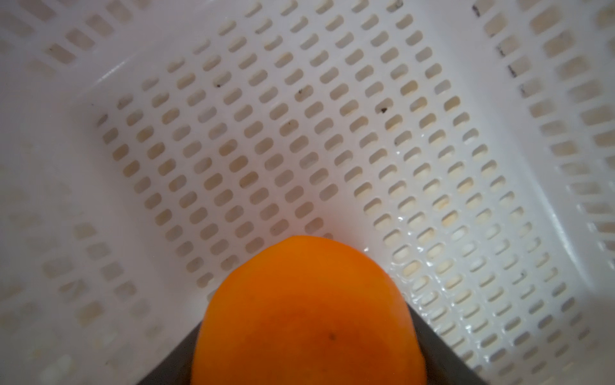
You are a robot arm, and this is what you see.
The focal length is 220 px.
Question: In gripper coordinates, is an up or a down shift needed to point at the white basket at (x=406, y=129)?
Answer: up

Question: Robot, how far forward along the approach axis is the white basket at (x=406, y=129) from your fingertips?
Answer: 2.1 inches

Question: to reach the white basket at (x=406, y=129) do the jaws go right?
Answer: yes

